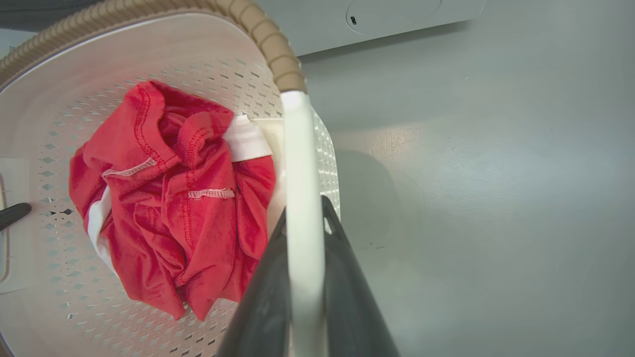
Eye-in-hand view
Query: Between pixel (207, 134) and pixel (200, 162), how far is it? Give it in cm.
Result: 2.2
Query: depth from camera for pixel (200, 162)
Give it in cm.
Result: 18.2
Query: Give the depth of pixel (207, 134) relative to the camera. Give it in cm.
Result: 18.1
